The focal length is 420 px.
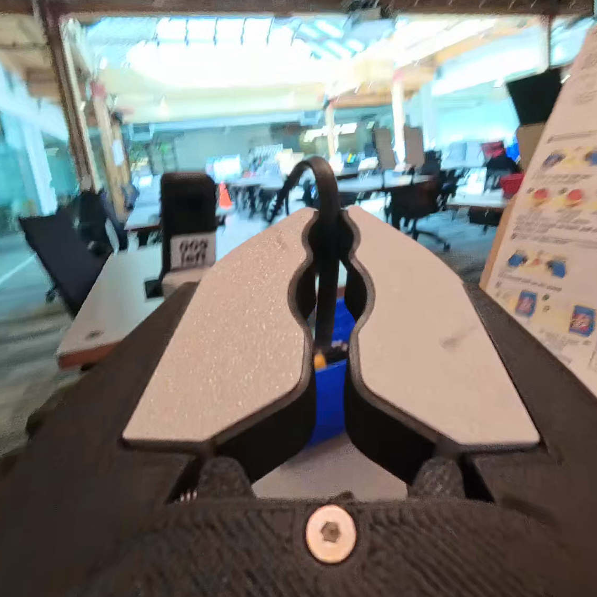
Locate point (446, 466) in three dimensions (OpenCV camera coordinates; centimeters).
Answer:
(2.2, 2.3, 6.3)

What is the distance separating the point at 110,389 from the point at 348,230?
0.222ft

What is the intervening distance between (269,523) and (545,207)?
0.511m

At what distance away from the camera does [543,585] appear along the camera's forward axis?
0.049 metres

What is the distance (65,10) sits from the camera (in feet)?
14.218

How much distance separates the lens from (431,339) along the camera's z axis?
8.1 cm

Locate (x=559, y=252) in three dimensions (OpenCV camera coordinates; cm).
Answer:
(28.1, -5.2, 43.0)

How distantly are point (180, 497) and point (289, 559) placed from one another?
0.064 ft

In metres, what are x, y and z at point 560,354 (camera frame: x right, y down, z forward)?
(0.258, 0.052, 0.407)

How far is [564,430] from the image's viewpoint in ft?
0.216

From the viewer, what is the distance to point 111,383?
0.255 feet

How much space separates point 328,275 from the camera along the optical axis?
0.130m

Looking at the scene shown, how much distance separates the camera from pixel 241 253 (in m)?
0.105

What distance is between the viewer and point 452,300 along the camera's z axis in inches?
3.49

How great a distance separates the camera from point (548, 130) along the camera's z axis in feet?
1.561
